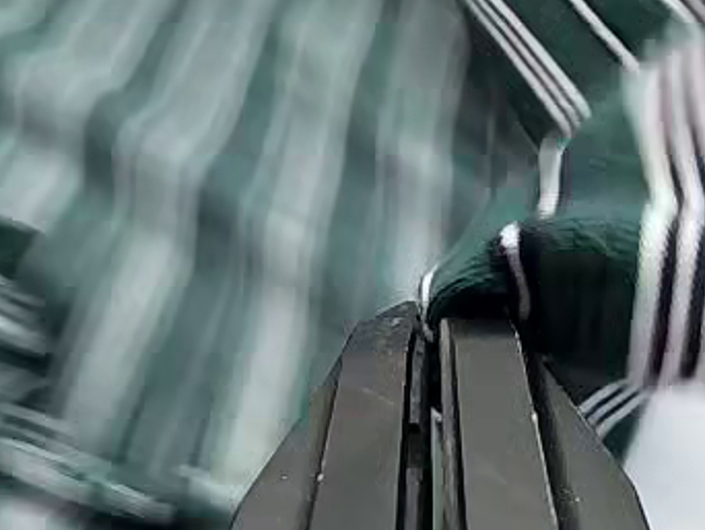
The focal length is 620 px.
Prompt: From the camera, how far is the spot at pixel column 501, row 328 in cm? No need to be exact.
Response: Along the camera's viewing axis, the spot at pixel column 501, row 328 is 8 centimetres out.

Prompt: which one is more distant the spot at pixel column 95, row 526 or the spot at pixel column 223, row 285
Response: Comparing how far the spot at pixel column 95, row 526 and the spot at pixel column 223, row 285 are from the camera, the farther is the spot at pixel column 223, row 285.

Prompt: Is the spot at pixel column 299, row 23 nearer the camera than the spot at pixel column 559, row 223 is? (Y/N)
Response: N

